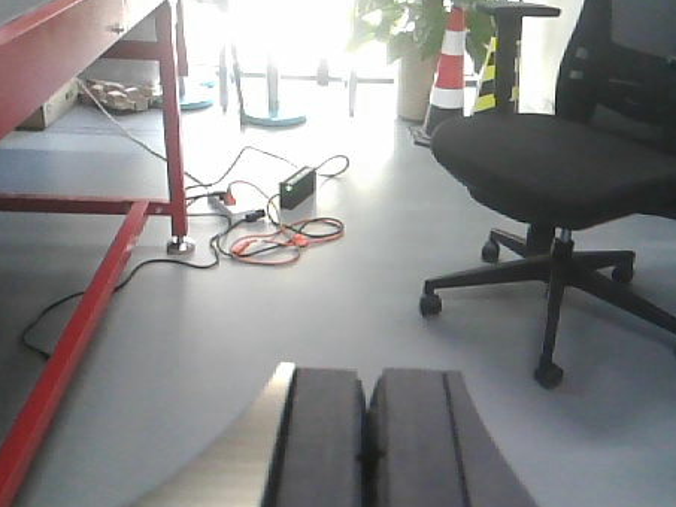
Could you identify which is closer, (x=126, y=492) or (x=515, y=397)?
(x=126, y=492)

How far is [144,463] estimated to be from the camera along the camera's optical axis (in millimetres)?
1320

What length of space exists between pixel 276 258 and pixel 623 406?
958 millimetres

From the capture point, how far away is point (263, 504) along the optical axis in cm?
8.5

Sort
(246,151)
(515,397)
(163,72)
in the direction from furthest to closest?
(246,151) > (163,72) > (515,397)

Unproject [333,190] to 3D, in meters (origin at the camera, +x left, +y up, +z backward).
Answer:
(0.015, 0.212, -2.475)

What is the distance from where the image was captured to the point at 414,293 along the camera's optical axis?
6.249ft

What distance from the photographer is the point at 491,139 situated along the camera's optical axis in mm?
1705

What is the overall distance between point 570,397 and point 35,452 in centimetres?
105.6

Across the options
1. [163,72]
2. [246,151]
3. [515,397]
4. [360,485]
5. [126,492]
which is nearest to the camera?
[360,485]

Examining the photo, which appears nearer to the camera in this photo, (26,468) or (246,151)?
(26,468)

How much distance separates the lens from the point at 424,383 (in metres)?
0.112

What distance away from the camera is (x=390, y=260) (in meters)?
2.051

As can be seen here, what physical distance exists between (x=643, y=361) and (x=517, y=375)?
1.035 ft

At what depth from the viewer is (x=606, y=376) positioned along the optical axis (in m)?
1.625

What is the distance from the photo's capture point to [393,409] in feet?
0.342

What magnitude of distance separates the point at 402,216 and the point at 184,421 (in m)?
1.104

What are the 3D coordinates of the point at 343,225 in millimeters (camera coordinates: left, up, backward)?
(-18, 83, -2238)

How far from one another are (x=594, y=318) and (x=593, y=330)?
0.053 m

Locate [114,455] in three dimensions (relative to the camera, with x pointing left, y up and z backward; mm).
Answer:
(401, -363, -1339)

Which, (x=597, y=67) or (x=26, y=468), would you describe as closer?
(x=26, y=468)

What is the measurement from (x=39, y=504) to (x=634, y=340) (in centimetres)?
132.8

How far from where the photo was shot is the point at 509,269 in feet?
5.878
